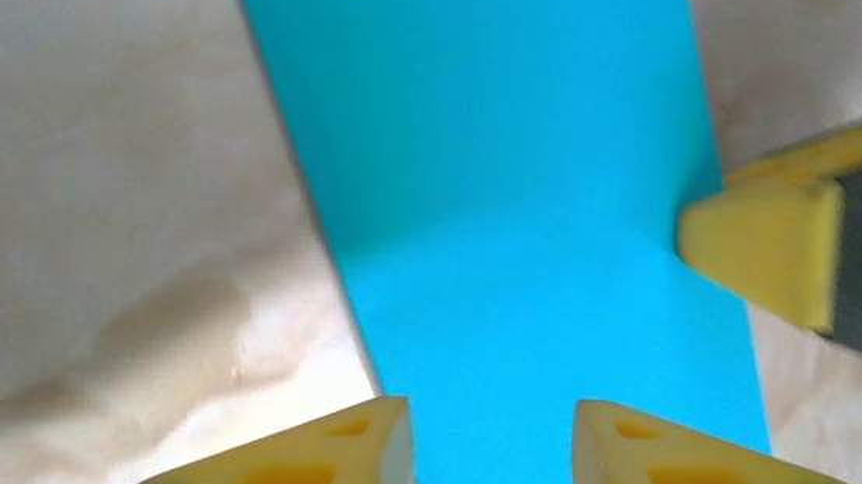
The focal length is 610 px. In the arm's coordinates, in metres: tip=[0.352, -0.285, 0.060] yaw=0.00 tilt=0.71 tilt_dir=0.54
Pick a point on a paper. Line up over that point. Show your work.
Paper: at (469, 7)
Where the gripper would land: (370, 350)
Gap right in the image ≈ 0.021 m
Gap up in the image ≈ 0.072 m
Image right, in the arm's axes = (cos(yaw), sin(yaw)) = (cos(0.00), sin(0.00)) = (1.000, 0.000)
Image up, in the arm's axes = (-sin(yaw), cos(yaw)) = (0.000, 1.000)
Move = gap right × image right + gap up × image up = 0.021 × (1.000, 0.000) + 0.072 × (0.000, 1.000) = (0.021, 0.072) m
Goal = tip + move = (0.352, -0.285) + (0.021, 0.072) = (0.373, -0.213) m
Length of the move = √(0.021² + 0.072²) = 0.075 m
Lined up already (within 0.02 m)? 0.075 ≥ 0.02, so no
